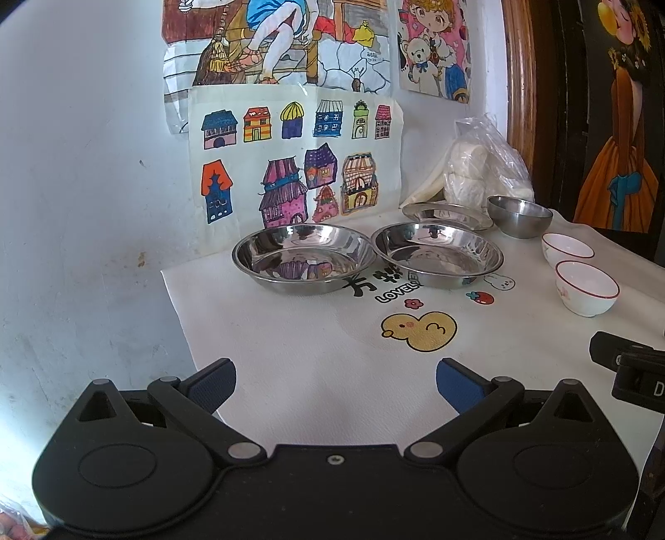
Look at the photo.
<question>is the steel bowl at pixel (519, 216) nearer to camera compared to the spot at (375, 149)
A: No B: Yes</question>
<answer>B</answer>
<question>What's the z-distance of the spot at (601, 305) from the camera?
A: 9.6 inches B: 21.0 inches</question>
<answer>A</answer>
<question>what is distance of the spot at (134, 299) to the camera
A: 7.8 inches B: 14.1 inches</question>
<answer>B</answer>
